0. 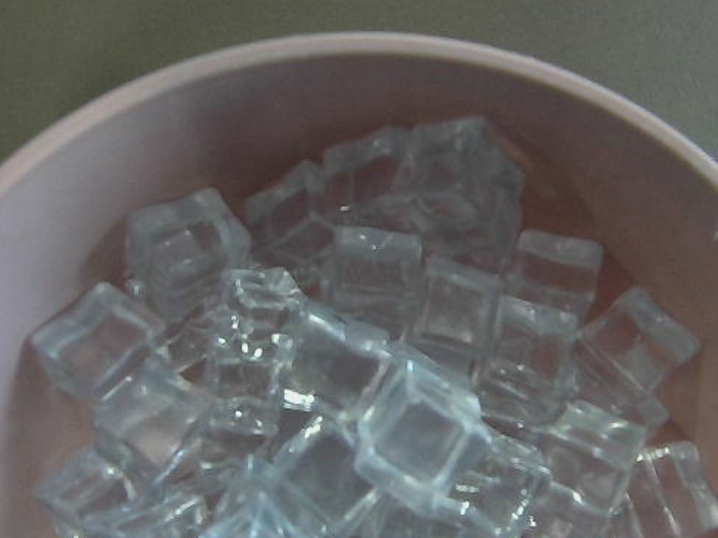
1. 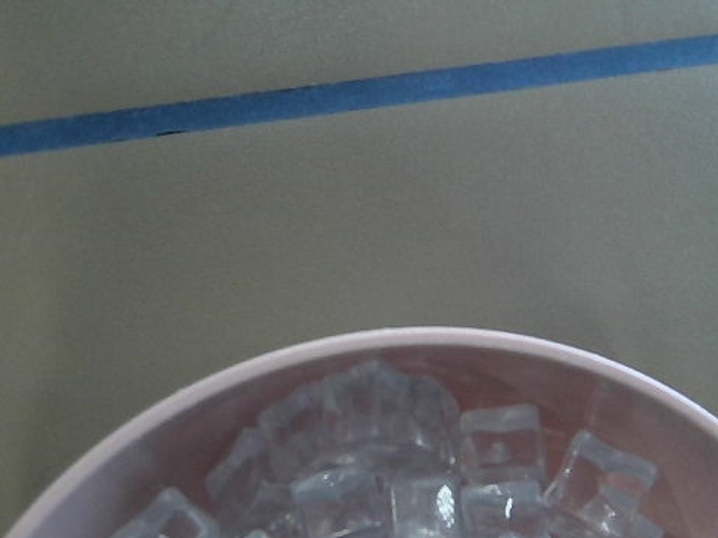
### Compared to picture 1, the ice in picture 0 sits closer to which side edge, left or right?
Left.

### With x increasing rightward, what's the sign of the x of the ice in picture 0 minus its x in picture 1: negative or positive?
Negative.

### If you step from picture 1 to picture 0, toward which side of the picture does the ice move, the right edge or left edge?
Left edge.

